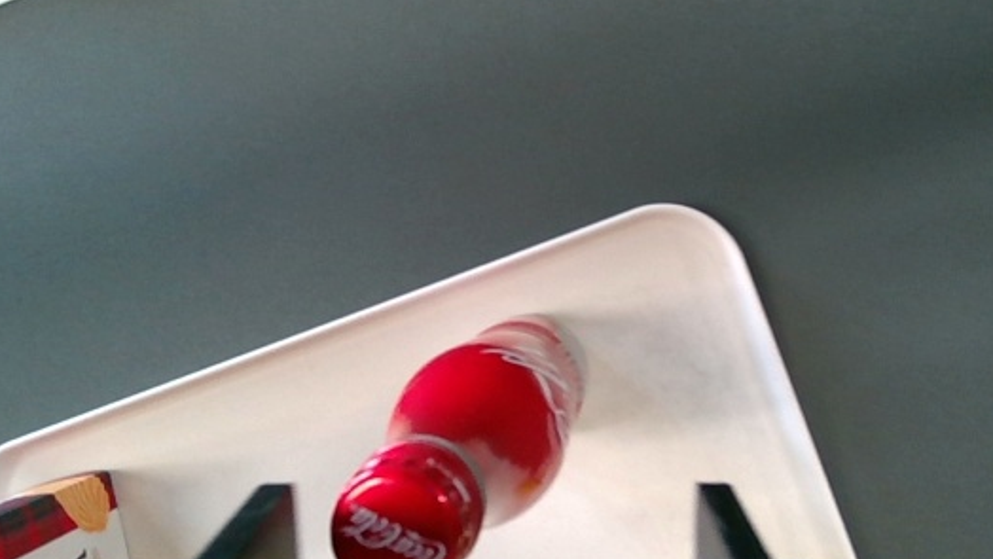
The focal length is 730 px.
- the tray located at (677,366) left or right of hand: right
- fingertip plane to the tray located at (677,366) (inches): 6.1
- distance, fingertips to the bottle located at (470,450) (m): 0.015
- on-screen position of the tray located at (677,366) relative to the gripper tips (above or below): above
